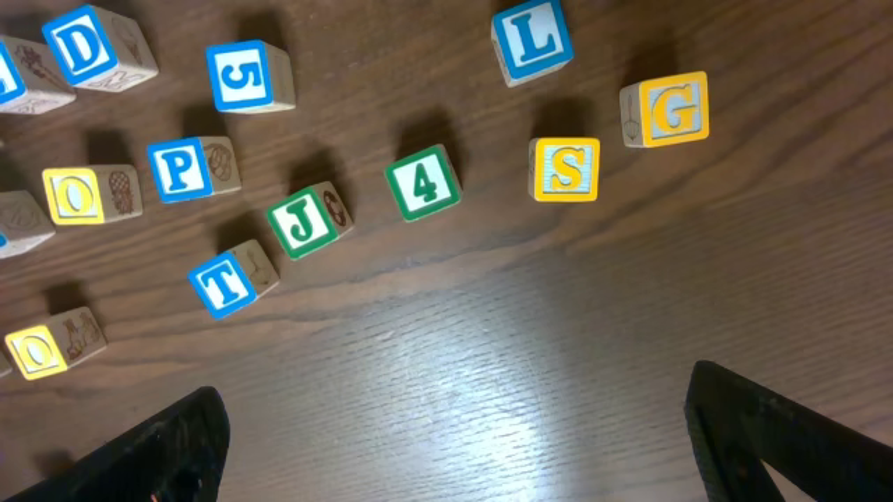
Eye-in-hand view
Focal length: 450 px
Input: How much reach is still needed along the approach axis to get level with the yellow cube seen at 664,103 (inches)?
Output: Approx. 5.6 inches
Input: What is the remaining forward travel for the fingers to reach the yellow block seen at 70,181 (inches)?
Output: Approx. 6.1 inches
Input: Using the camera on my hand, how far up or down is the yellow cube seen at 664,103 from where I point (inches)?
Output: Up 1.8 inches
Input: How far left or right should I steer the arm to line up with the small wooden cube seen at 53,346 (inches)?
Output: Left 8.9 inches
